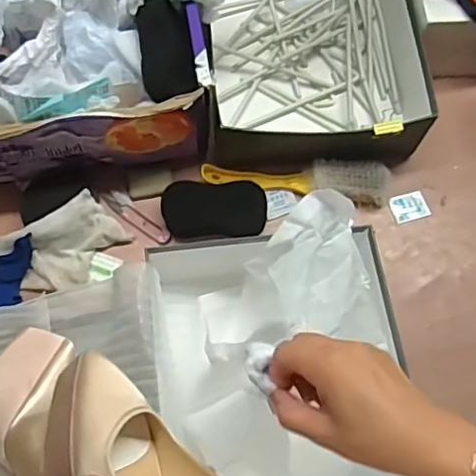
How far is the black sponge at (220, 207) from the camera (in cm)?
69.9
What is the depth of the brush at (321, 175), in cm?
71.8
